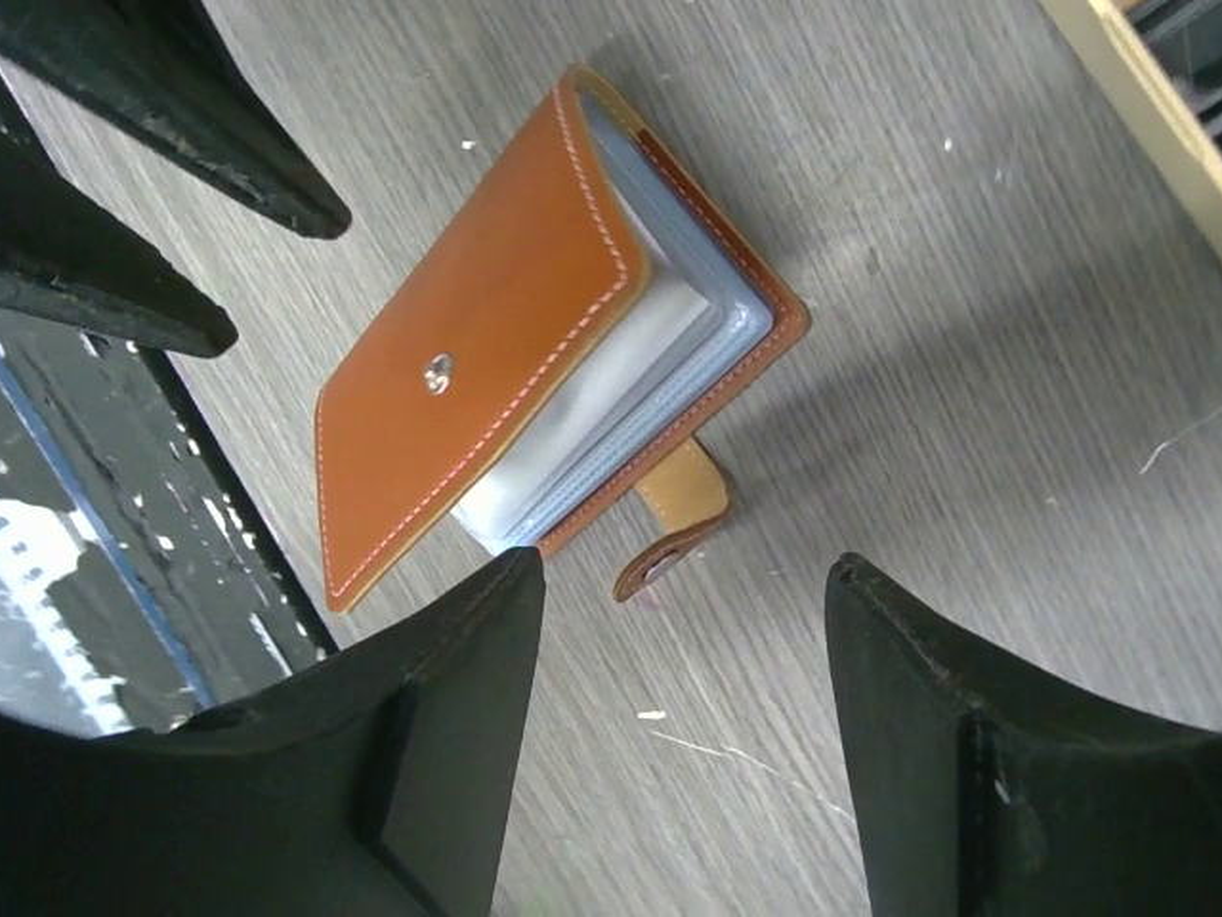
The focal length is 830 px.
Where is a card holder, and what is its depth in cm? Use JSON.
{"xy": [589, 314], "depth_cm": 13.2}
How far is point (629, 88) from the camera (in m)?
0.183
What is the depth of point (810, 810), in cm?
22.7
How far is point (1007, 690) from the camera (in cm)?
8.3
